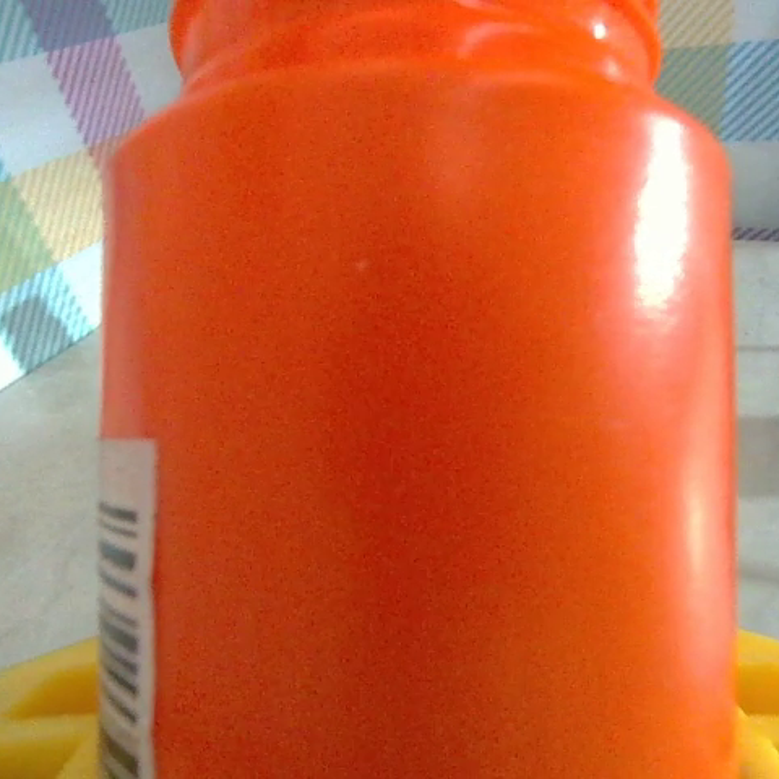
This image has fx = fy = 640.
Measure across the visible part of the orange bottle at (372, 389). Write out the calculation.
Real size ≈ 5.4 cm
Endpoints: (104, 389), (731, 389)
Apparent size = 731 - 104 = 627 px
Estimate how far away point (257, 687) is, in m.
0.047
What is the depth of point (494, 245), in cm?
4.6
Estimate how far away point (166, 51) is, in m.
0.718
